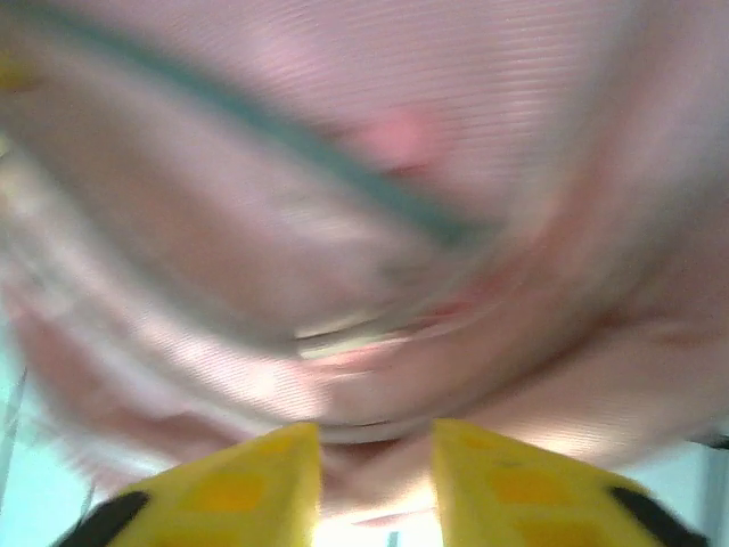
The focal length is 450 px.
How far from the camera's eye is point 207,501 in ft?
0.229

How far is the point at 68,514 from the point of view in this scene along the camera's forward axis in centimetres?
28.2

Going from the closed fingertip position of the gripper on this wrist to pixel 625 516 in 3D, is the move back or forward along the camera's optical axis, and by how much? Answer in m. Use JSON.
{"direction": "back", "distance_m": 0.037}

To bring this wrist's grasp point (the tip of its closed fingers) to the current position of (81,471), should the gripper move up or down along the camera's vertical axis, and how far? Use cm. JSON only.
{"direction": "down", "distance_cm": 8.6}

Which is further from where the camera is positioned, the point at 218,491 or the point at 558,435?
the point at 558,435

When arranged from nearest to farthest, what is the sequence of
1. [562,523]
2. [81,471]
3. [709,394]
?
1. [562,523]
2. [709,394]
3. [81,471]

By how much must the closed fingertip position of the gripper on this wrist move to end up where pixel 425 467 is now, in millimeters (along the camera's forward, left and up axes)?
(73, -21, -36)

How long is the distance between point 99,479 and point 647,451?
288 millimetres

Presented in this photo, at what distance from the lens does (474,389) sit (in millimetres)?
168

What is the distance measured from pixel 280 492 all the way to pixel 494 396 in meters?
0.121

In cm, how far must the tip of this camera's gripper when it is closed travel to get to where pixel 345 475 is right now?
10.3

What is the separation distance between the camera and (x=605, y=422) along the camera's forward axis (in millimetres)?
151

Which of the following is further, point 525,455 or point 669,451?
point 669,451

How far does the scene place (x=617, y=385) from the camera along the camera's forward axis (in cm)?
15.1

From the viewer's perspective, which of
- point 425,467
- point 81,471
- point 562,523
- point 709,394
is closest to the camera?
point 562,523

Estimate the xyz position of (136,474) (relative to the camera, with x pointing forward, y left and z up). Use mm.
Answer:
(255, 130, -112)

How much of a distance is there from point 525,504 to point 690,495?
4.53 inches

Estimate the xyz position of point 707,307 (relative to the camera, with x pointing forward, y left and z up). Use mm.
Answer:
(139, -107, -9)

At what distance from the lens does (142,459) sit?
249mm

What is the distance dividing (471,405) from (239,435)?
11.3cm

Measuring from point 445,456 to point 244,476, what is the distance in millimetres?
33

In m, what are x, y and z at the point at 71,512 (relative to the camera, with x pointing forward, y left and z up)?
(0.282, 0.185, -0.148)

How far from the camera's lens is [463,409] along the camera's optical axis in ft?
0.548

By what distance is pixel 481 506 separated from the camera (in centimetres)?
5.9

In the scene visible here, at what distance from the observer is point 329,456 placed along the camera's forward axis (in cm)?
18.7
